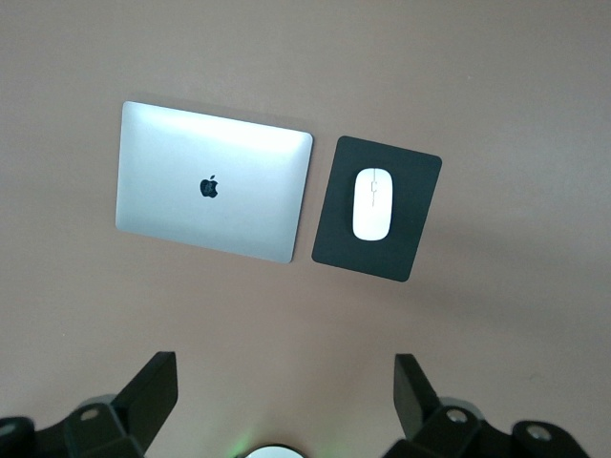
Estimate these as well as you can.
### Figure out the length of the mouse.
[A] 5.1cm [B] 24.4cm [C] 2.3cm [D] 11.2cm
D

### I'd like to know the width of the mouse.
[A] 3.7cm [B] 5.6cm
B

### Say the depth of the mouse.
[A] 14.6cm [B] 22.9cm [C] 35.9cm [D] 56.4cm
D

